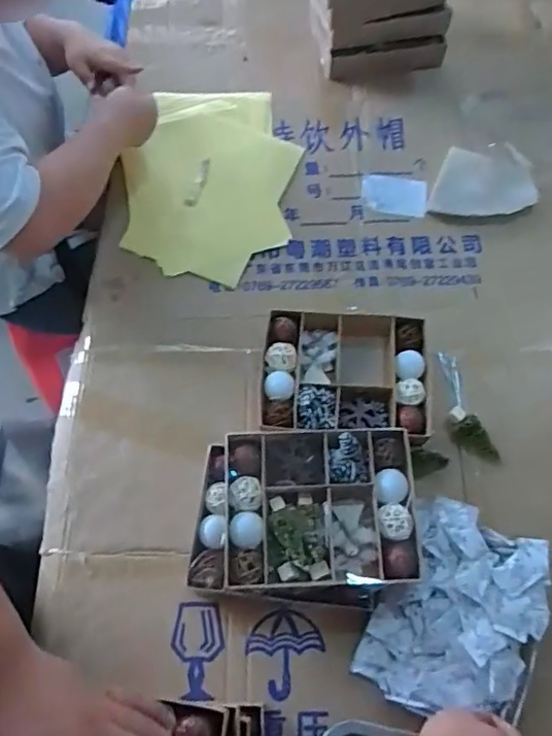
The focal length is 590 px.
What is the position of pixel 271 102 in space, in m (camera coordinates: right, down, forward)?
(-0.008, -0.441, 0.979)

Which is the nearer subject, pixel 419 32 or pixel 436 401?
pixel 436 401

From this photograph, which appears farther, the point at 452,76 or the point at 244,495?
the point at 452,76

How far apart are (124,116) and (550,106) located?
2.219 ft

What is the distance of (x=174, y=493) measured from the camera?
70.3cm

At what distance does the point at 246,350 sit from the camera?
80.1cm

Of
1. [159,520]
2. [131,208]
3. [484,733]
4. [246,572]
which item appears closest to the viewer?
[484,733]

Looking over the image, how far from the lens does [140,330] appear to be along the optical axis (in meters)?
0.823

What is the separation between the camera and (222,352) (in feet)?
2.639

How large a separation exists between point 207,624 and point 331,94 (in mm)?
828

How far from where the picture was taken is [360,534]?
2.134ft

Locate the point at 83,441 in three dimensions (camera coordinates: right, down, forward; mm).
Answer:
(-244, 94, 749)

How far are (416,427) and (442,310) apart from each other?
0.725 ft

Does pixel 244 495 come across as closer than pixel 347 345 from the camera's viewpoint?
Yes

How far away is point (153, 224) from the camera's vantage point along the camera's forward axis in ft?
2.902

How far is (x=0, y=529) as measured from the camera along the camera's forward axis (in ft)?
2.896

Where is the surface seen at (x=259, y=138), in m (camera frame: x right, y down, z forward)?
(-0.028, -0.372, 0.956)

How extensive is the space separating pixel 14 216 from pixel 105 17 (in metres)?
0.564

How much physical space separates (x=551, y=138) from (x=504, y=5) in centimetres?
33.6

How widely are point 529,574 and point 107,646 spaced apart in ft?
1.544

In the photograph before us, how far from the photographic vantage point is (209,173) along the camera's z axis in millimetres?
913

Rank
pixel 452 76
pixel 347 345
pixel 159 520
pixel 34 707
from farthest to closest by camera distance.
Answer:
pixel 452 76 → pixel 347 345 → pixel 159 520 → pixel 34 707

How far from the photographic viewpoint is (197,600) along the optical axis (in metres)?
0.674
